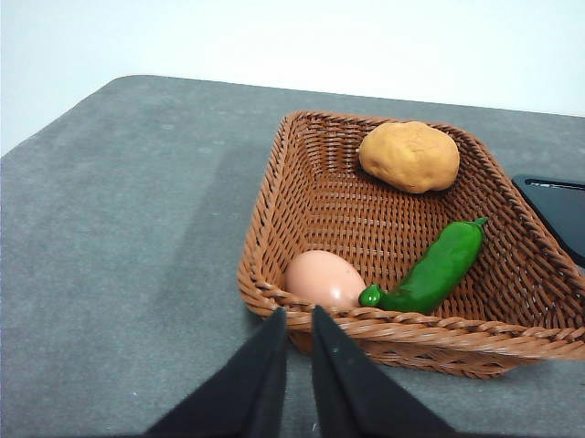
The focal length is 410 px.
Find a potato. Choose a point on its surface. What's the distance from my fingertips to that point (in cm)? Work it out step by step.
Where the fingertips would meet: at (302, 319), depth ~ 12.3 cm
Potato: at (409, 155), depth ~ 37.4 cm
Ahead = object depth - fingertip depth = 37.4 - 12.3 = 25.1 cm
Right of the fingertips ~ 9.8 cm
Down from the fingertips ~ -8.7 cm
Total distance = sqrt(ahead**2 + right**2 + down**2) = sqrt(25.1**2 + 9.8**2 + (-8.7)**2) = 28.3 cm
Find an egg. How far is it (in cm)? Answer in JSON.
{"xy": [324, 278], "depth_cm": 24.2}
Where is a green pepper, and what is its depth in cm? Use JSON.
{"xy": [430, 270], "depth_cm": 27.3}
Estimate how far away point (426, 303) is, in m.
0.254
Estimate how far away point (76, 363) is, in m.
0.234
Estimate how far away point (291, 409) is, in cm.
22.3
